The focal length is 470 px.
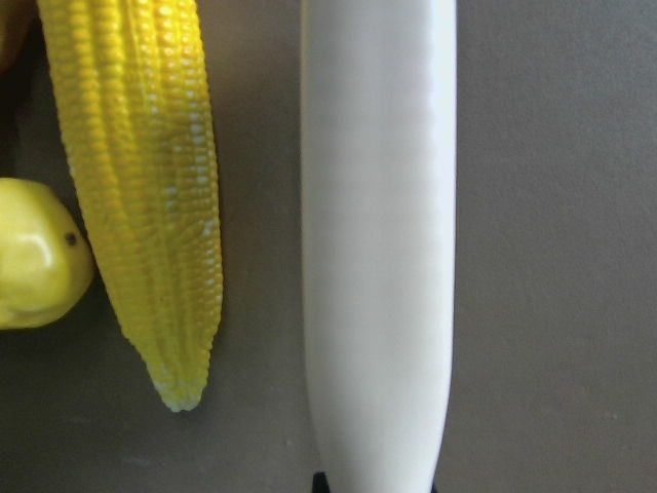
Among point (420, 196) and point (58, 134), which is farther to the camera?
point (58, 134)

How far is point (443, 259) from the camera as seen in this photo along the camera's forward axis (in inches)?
4.56

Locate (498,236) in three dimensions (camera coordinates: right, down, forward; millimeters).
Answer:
(71, -3, 200)

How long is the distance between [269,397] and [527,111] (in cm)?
16.5

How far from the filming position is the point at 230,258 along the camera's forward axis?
207 millimetres

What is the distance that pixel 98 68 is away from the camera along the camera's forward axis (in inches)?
6.05

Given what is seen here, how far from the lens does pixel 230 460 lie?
8.72 inches

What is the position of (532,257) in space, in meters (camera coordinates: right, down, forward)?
(0.086, 0.005, 0.201)

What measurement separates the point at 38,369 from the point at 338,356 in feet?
0.579

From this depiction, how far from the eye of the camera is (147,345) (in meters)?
0.181

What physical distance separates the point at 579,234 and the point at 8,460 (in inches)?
11.11

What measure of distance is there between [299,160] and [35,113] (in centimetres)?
11.5

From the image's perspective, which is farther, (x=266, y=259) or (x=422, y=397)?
(x=266, y=259)

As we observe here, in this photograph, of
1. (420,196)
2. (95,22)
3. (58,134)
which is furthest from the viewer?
(58,134)

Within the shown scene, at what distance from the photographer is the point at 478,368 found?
0.685 ft

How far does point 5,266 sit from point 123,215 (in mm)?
48

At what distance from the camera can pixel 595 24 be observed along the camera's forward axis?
18.6cm

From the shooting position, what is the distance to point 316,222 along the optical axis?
0.378 feet

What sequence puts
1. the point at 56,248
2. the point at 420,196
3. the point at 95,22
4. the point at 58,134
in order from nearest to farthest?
1. the point at 420,196
2. the point at 95,22
3. the point at 56,248
4. the point at 58,134

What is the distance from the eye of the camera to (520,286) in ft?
0.665

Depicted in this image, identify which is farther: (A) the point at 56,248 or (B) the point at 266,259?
(B) the point at 266,259

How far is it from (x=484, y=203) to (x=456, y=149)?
0.026 metres

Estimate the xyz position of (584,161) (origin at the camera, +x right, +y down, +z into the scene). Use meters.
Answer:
(0.104, -0.034, 0.194)
